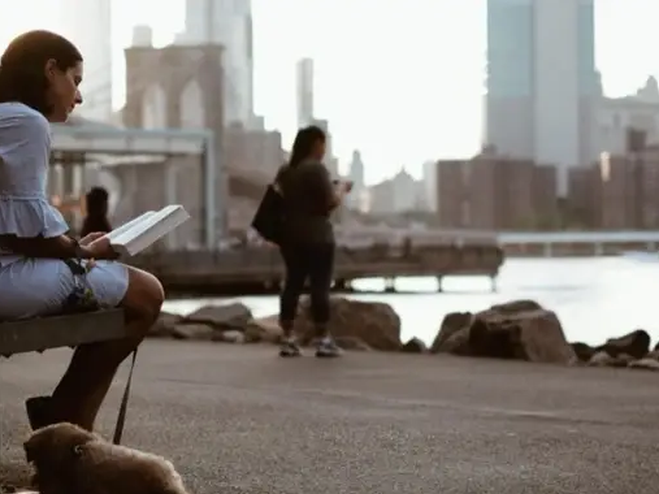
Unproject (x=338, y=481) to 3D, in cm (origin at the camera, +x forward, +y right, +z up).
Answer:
(416, 2, -64)

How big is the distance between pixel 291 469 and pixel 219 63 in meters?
74.4

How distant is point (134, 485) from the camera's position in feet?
10.0

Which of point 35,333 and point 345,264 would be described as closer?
point 35,333

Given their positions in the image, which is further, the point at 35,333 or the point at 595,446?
the point at 595,446

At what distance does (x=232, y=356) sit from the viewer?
958cm

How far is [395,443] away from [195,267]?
52523 mm

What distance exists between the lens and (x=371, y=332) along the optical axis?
46.1 ft

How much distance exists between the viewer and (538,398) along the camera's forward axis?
673 cm

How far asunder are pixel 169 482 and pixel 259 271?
57.3 metres

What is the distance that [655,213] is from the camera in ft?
260

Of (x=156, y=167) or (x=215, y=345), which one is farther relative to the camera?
(x=156, y=167)

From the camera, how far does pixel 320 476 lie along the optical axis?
425 centimetres

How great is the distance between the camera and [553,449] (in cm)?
489

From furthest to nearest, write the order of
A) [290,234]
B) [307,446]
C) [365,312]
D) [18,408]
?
[365,312]
[290,234]
[18,408]
[307,446]

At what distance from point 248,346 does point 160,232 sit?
738 centimetres

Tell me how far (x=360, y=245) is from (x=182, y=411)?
72019 millimetres

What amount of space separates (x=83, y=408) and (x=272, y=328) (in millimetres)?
9646

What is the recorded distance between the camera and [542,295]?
6322 centimetres

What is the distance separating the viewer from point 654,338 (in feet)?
93.6

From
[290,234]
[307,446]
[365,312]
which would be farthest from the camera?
[365,312]

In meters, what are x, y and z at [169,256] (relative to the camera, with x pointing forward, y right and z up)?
(56.40, -5.95, -0.36)

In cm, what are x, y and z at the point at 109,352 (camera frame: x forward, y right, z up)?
(356, -52, -25)
